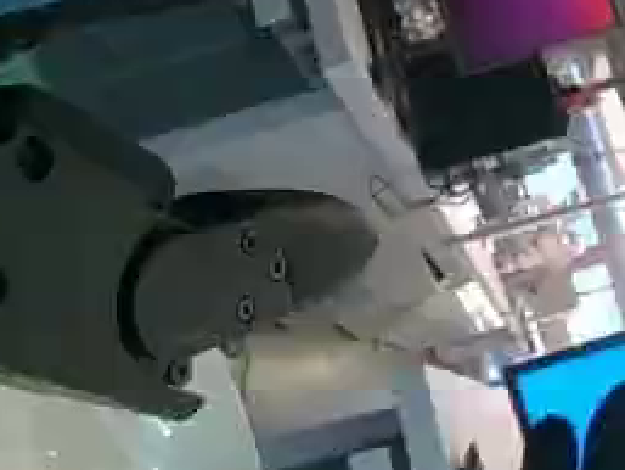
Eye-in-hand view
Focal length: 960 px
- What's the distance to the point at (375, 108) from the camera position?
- 177.6 cm
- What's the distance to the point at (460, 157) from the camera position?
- 203.3 cm
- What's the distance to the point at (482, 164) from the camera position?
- 205.6 cm
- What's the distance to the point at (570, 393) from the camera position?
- 126.0 cm
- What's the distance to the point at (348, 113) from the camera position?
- 179.3 cm
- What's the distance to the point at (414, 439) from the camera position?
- 135.9 cm
